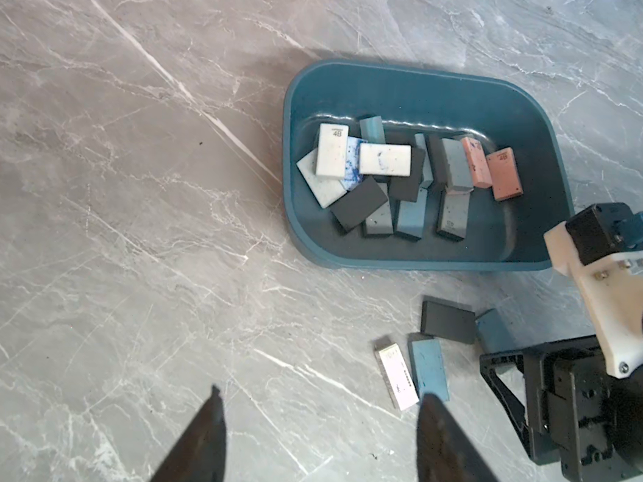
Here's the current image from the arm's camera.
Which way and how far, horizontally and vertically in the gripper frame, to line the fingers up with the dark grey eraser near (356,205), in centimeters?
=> Go 2.7 centimeters to the right and 8.4 centimeters down.
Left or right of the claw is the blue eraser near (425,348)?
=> I'd say right.
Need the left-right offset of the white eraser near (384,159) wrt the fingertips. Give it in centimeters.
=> It comes to 5.1 centimeters to the right.
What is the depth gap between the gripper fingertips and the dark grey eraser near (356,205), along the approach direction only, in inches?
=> The dark grey eraser near (356,205): 9.5 inches.
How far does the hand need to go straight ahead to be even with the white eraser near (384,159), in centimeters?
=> 26.2 centimeters along the approach axis.
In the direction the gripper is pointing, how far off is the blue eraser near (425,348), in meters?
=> Something like 0.176 meters.
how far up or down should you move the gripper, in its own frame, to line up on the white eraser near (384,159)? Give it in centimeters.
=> The up/down move of the end effector in its own frame that lines it up with the white eraser near (384,159) is 5.3 centimeters down.
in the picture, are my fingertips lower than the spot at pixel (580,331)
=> Yes.
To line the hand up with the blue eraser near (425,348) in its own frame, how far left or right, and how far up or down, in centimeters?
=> To line the gripper up with the blue eraser near (425,348) in its own frame, it should move 8.1 centimeters to the right and 17.0 centimeters down.
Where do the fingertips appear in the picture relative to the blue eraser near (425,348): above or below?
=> The fingertips appear below the blue eraser near (425,348) in the picture.
